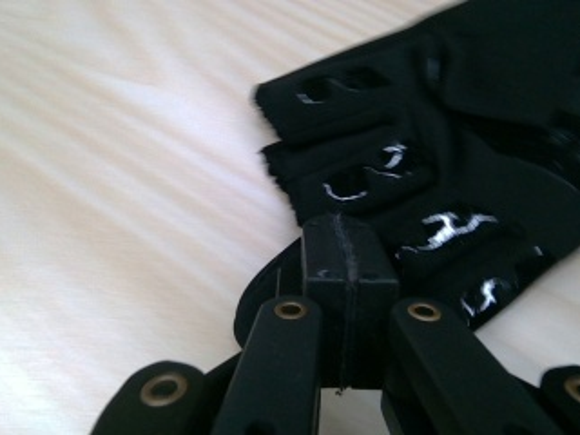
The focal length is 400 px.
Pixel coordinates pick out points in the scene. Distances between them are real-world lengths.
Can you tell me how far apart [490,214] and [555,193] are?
2.4cm

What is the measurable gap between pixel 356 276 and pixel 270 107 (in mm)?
71

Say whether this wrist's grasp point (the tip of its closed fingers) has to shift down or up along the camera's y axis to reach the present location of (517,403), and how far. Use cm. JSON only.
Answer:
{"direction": "down", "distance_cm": 1.7}

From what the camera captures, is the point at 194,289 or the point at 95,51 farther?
the point at 95,51

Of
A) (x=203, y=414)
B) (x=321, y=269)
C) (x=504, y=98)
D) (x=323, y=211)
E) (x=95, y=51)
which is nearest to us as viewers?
(x=203, y=414)

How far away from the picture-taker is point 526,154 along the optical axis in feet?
0.38

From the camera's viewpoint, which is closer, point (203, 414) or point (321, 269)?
point (203, 414)

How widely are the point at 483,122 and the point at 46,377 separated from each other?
0.15m

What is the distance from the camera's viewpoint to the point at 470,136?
0.12 meters

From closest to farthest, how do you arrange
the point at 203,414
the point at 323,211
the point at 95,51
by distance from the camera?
1. the point at 203,414
2. the point at 323,211
3. the point at 95,51

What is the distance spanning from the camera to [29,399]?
10.4cm

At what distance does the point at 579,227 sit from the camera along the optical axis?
0.10m

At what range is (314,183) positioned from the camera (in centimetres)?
10.7

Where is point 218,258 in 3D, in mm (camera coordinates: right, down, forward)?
(-22, 12, 120)

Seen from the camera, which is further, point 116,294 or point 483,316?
point 116,294

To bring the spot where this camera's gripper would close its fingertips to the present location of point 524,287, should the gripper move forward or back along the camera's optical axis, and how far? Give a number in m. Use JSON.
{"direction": "back", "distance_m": 0.018}

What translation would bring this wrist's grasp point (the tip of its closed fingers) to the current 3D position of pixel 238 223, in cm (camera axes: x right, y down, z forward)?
(-2.6, -0.4, 1.2)

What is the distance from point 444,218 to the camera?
10.0 cm

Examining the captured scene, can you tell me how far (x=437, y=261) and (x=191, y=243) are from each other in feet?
0.23

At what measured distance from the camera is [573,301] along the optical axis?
11.6cm

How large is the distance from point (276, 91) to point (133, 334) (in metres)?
0.09

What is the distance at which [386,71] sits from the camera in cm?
13.5

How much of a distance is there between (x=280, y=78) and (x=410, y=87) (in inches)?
1.75

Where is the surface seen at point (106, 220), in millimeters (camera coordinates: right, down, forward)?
(-58, 1, 124)

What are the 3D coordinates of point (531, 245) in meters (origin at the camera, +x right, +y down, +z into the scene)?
(0.060, 0.007, 0.097)

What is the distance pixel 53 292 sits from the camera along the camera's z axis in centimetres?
11.5

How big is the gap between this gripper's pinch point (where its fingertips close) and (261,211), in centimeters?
2.5
